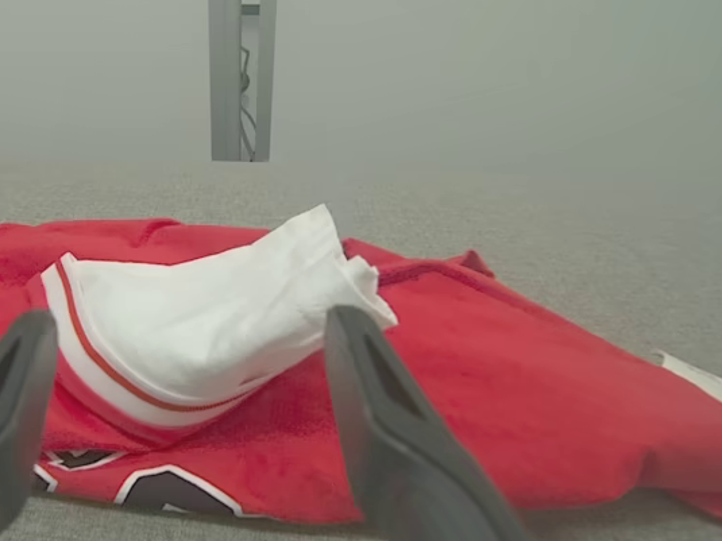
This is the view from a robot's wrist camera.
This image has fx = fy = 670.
The estimated depth of the point at (174,58) from the camera is 722 mm.
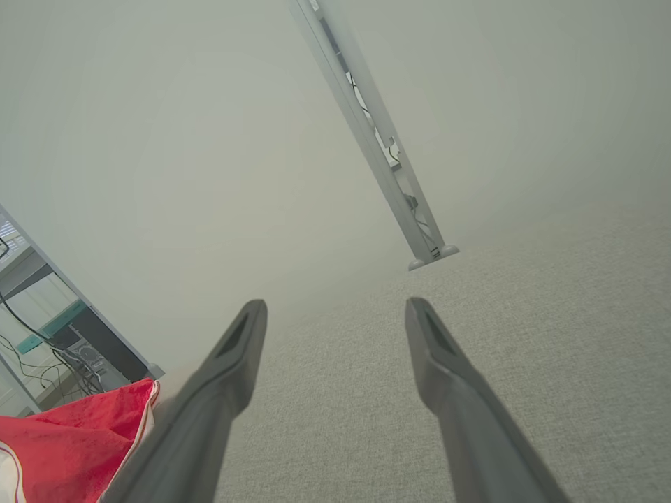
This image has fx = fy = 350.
The estimated depth of the point at (470,54) from the camera is 596 mm.
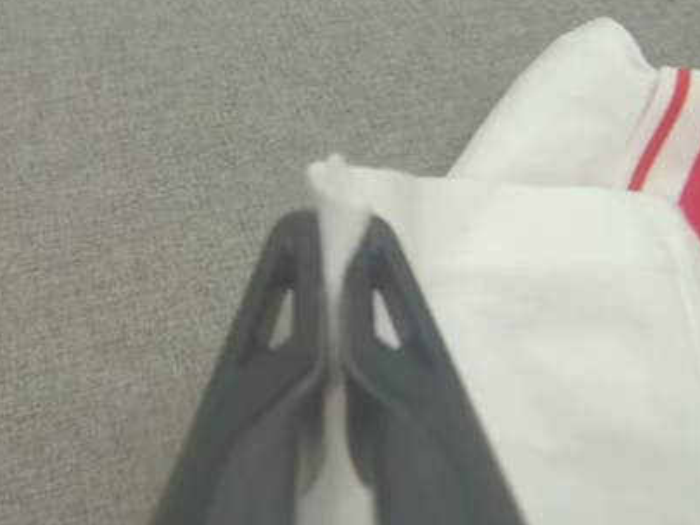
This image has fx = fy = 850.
The estimated depth of the point at (322,80) from the camera is 249 mm.
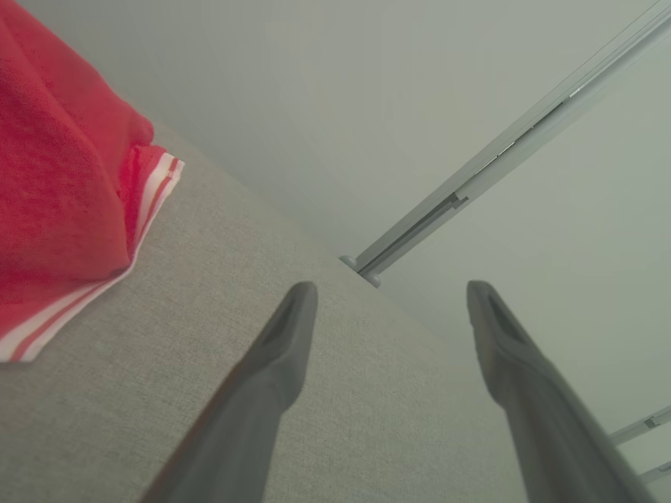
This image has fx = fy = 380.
The estimated depth of the point at (220,198) from the camera is 368 mm.
